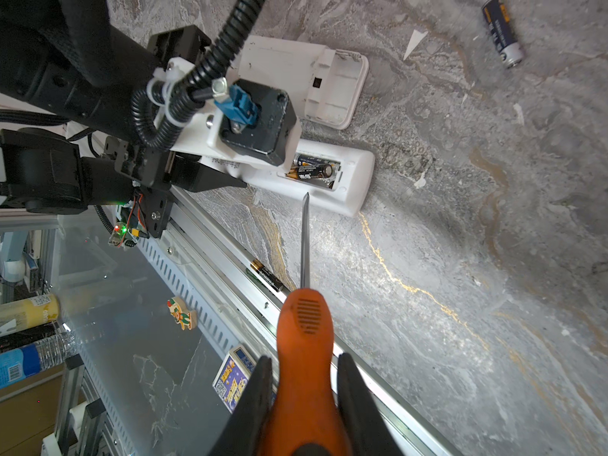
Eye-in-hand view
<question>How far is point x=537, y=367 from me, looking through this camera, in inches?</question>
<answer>6.4</answer>
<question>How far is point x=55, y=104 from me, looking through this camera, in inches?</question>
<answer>5.1</answer>
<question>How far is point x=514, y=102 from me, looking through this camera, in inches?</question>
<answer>6.2</answer>
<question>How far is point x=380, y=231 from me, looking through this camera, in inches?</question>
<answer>8.1</answer>
